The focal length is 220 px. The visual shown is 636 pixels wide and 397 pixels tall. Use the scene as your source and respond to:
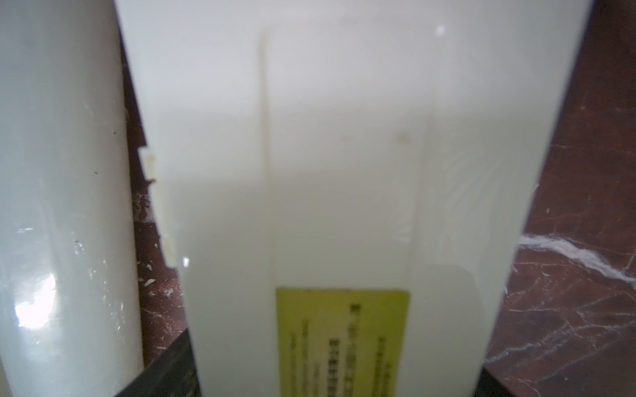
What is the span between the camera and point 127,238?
0.151 meters

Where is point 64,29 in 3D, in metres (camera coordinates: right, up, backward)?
(-0.110, 0.069, -0.099)

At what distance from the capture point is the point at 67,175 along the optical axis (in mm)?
111

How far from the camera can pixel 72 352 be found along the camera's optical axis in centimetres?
13.8

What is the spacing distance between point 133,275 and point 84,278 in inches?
1.43

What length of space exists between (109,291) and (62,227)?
1.97 inches

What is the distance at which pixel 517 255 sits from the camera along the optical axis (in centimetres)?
15.1

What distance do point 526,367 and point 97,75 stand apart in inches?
13.35

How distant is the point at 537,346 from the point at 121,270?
1.001 ft

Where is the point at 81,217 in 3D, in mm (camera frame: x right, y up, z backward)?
(-125, -11, -120)

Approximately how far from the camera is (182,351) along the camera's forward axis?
70 mm

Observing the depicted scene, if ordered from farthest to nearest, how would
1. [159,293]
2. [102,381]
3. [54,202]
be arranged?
[159,293]
[102,381]
[54,202]

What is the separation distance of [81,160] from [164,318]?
0.144 m

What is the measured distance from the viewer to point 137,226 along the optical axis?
0.571 feet

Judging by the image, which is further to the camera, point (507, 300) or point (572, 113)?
point (507, 300)

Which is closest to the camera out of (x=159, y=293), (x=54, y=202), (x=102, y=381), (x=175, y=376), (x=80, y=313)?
(x=175, y=376)

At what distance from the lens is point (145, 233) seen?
17.5 centimetres

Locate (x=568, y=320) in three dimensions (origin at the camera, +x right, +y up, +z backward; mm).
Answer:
(184, -84, -160)

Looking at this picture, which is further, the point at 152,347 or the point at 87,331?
the point at 152,347

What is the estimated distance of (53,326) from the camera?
130mm

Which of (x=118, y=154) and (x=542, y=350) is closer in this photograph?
(x=118, y=154)

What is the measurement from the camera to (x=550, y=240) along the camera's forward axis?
146 millimetres

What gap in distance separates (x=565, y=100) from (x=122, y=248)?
281 millimetres
